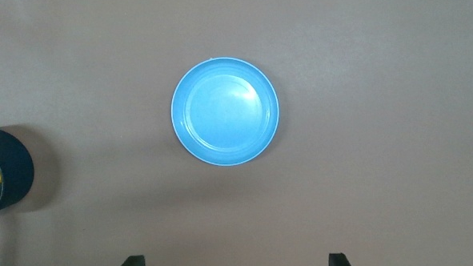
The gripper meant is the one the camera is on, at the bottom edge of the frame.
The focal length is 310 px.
The plate at (225, 105) is at a depth of 58.1 cm.
Looking through the wrist camera, the vertical separation between the gripper's forward line and the plate at (225, 105) is 8.7 cm up.
The side of the gripper that the plate at (225, 105) is on is the left.
